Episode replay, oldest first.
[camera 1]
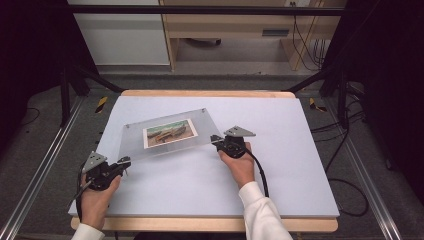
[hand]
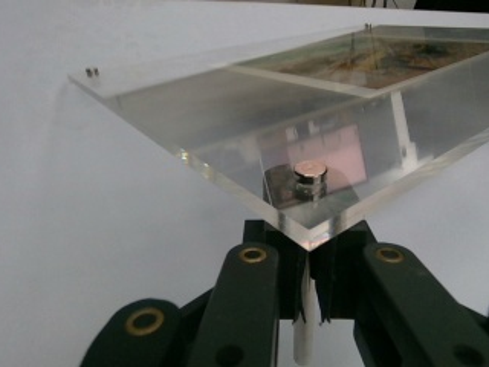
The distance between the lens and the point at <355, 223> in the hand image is 8 cm.
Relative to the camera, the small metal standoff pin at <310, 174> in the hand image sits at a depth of 9 cm.
